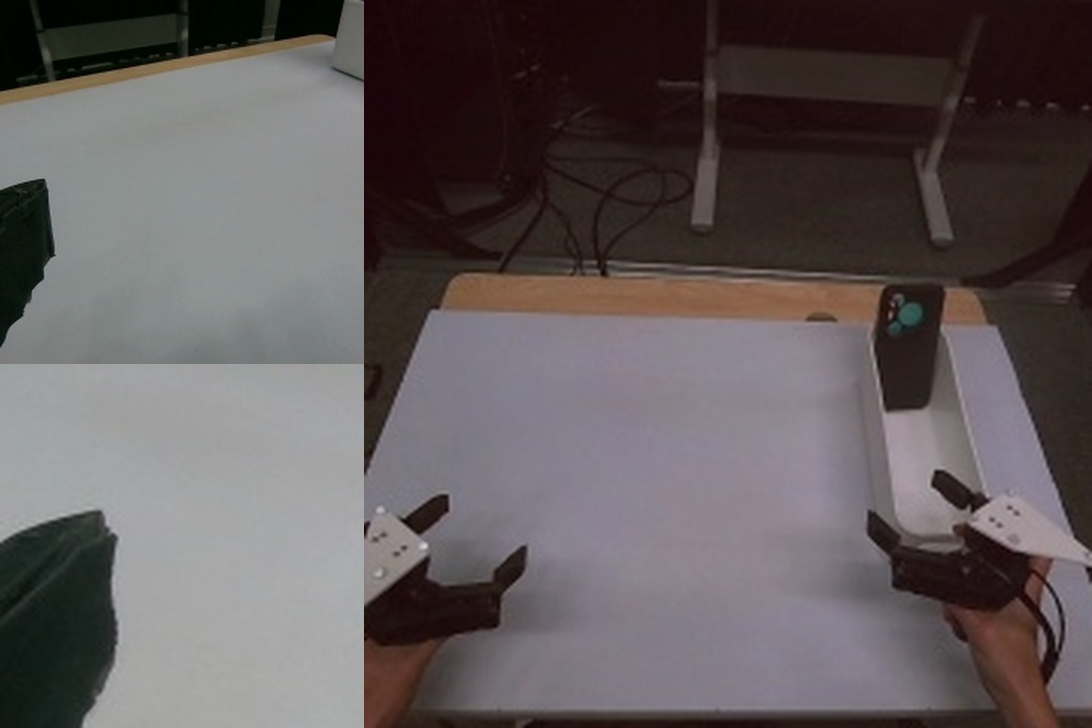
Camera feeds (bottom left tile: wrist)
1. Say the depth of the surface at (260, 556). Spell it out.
Thirty-one centimetres
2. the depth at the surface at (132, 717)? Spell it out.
Twenty-five centimetres
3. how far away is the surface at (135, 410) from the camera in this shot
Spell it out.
Forty-six centimetres
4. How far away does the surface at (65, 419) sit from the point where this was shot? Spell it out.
Forty-seven centimetres
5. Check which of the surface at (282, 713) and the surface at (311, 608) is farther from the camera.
The surface at (311, 608)
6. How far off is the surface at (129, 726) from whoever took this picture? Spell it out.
Twenty-five centimetres
